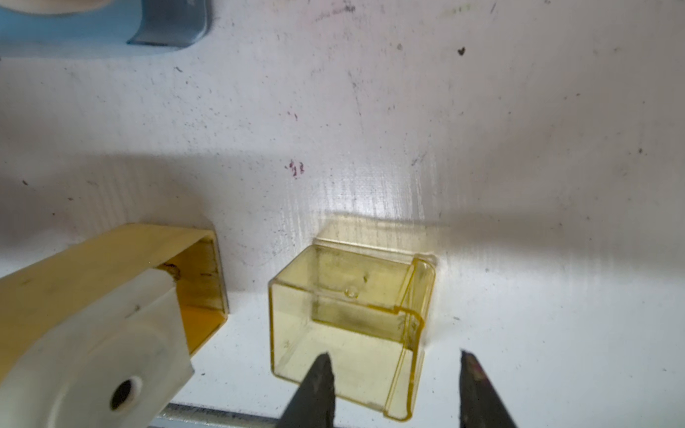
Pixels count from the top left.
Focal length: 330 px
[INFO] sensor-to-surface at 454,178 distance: 12.3 centimeters
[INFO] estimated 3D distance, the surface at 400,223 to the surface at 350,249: 2.6 centimeters
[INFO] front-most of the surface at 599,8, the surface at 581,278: the surface at 599,8
